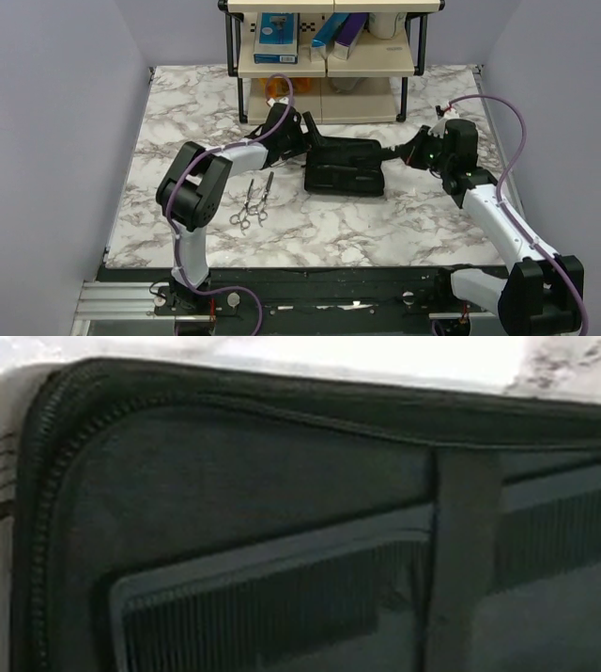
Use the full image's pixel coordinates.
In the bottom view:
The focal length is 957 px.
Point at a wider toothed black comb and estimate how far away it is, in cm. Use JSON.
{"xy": [261, 614], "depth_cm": 18.8}
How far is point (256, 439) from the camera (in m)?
0.183
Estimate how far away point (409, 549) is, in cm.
20.9
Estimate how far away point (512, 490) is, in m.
0.229
